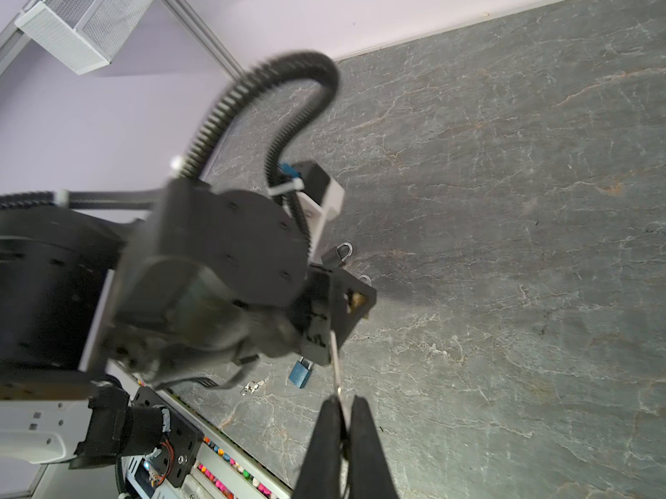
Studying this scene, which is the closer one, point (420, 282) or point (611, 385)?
point (611, 385)

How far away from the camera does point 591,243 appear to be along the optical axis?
0.310m

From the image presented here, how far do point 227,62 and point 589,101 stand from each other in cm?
83.7

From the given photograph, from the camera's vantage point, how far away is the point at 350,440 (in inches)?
2.96

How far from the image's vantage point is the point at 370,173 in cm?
50.6

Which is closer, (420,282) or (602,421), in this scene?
(602,421)

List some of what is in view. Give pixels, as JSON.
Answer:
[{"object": "silver key", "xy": [335, 361]}, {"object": "padlock", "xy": [358, 299]}]

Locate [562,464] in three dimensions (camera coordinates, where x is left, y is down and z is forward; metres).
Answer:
(-0.196, 0.171, 0.263)

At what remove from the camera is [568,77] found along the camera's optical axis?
0.389 meters

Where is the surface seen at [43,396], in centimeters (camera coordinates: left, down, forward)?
(12.9, 6.1, 14.4)

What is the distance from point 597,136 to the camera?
1.128ft

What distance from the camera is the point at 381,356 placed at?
380 mm

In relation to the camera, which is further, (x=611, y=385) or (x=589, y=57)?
(x=589, y=57)

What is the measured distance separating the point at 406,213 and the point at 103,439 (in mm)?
485

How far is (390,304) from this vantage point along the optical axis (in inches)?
15.77

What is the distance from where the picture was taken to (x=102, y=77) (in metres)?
0.656

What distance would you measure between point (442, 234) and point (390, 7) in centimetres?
45.2

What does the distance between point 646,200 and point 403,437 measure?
335mm
